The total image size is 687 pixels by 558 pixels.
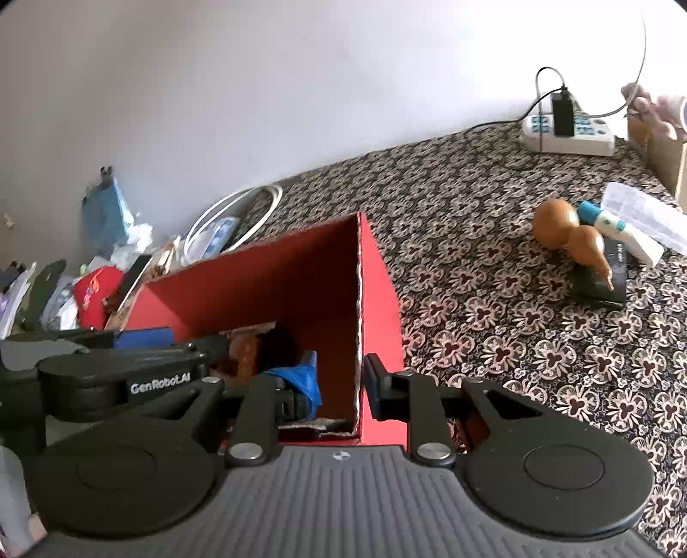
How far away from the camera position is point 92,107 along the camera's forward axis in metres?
0.570

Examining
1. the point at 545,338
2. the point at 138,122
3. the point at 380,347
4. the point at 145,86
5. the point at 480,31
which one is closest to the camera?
the point at 380,347

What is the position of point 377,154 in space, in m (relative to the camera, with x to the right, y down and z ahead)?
(0.072, -0.256, 0.622)

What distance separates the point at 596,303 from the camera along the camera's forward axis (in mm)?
252

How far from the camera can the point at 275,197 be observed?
656 mm

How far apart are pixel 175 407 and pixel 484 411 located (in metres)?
0.079

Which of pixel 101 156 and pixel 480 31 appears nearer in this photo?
pixel 480 31

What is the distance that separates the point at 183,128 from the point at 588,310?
0.824 meters

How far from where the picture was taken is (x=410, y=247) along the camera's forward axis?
0.412m

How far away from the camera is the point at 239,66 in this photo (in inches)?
20.53

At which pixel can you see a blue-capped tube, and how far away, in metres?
[614,227], 0.268 metres

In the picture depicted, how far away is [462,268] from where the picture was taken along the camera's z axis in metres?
0.354

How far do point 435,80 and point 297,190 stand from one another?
0.362m

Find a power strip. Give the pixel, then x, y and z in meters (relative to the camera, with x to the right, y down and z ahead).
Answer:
(591, 144), at (0.404, -0.218, 0.366)

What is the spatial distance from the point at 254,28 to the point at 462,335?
63.4cm

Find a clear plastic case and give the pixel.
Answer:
[644,214]

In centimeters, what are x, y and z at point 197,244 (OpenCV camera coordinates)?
(-33.4, -8.0, 68.5)

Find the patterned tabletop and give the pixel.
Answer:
[472,240]

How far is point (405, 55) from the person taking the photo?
18.94 inches

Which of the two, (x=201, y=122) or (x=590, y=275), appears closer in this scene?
(x=590, y=275)

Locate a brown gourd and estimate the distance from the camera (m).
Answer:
[576,240], 0.259 m

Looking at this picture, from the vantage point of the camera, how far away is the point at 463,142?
1.769 ft
